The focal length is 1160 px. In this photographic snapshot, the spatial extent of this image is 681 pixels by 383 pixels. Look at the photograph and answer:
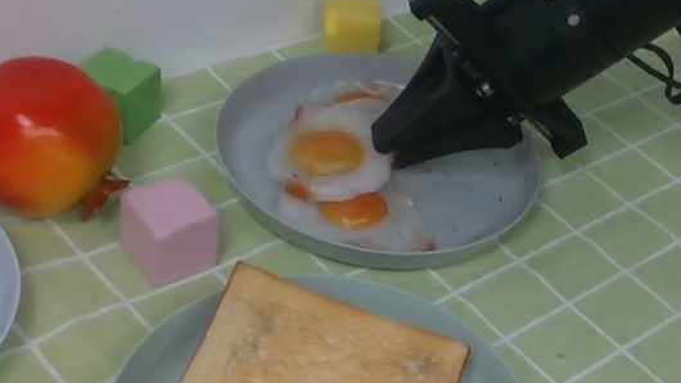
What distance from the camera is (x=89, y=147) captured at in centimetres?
59.9

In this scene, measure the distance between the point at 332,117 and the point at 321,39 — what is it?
102 millimetres

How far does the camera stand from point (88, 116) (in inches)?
23.57

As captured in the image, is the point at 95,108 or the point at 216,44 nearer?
the point at 95,108

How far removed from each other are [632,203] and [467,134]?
0.15 m

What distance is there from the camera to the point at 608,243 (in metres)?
0.70

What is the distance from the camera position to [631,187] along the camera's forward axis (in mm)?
750

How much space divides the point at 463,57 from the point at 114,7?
0.670ft

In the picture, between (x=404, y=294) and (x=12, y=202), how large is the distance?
0.20 m

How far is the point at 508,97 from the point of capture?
2.033ft

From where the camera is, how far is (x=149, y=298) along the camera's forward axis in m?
0.60

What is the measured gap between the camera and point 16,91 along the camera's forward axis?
1.920 ft

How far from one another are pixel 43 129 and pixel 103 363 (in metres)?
0.12

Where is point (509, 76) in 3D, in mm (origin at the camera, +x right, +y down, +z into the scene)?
(89, -61, 611)

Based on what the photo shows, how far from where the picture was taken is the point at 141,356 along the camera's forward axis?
0.55 m

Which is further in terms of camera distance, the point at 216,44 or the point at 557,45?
the point at 216,44

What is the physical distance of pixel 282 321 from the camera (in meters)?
0.53

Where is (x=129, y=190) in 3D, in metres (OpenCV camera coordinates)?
(-0.106, 0.000, 0.602)

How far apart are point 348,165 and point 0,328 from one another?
8.45 inches

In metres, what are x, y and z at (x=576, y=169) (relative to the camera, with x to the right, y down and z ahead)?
(0.156, -0.015, 0.761)
